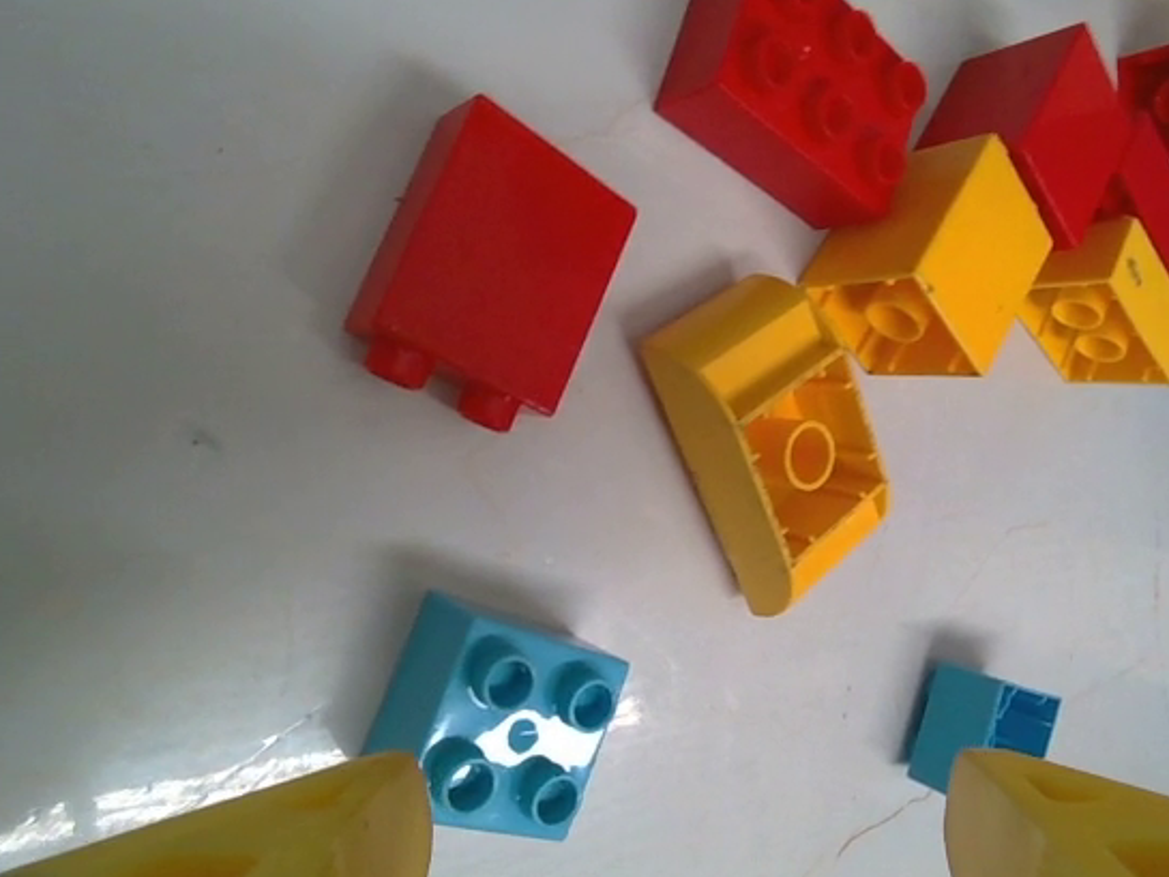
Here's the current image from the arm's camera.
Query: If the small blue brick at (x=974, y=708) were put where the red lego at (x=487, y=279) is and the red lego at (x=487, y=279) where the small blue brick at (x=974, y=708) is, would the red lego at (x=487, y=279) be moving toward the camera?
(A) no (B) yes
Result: A
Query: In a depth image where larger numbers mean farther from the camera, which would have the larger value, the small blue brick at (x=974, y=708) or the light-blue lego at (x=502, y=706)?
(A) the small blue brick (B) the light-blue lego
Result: A
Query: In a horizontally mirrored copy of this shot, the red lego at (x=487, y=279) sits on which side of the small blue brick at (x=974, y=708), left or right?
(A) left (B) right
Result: B
